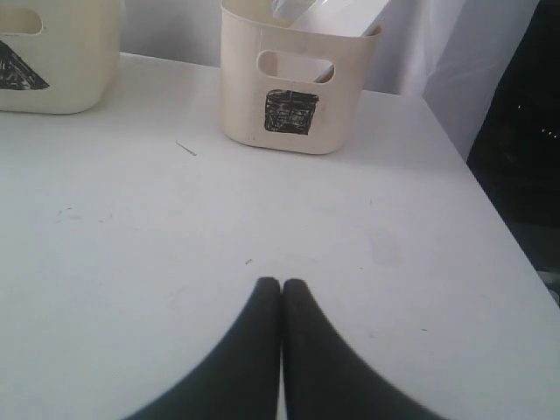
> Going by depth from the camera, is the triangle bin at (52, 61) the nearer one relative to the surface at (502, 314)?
no
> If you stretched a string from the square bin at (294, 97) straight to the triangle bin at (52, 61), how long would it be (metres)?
Just about 0.267 metres.
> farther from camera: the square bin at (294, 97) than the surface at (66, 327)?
yes
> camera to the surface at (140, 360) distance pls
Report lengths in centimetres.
It's roughly 28.1 centimetres from the lens.
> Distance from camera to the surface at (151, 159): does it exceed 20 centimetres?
yes
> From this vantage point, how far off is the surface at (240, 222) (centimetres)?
Somewhere near 40.8 centimetres.
